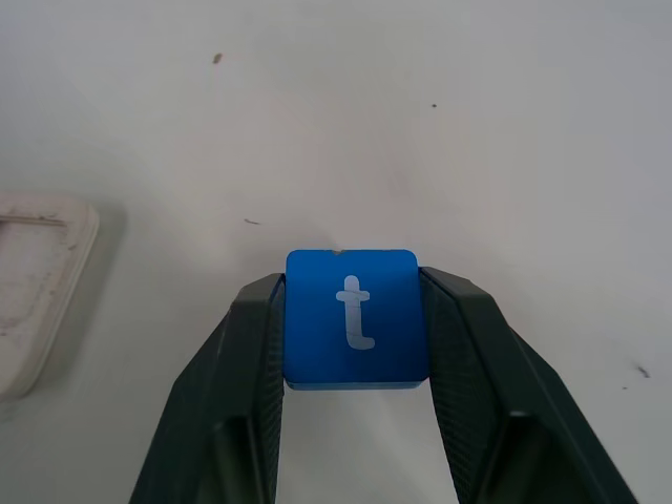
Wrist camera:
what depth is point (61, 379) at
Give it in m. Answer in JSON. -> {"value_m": 0.117}
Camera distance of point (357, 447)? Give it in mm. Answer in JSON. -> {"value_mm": 95}
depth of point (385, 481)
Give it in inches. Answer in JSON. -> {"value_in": 3.7}
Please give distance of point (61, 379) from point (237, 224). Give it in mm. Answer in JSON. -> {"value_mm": 70}
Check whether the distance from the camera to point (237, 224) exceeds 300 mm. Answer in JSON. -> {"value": false}
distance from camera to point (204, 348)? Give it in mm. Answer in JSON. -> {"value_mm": 69}
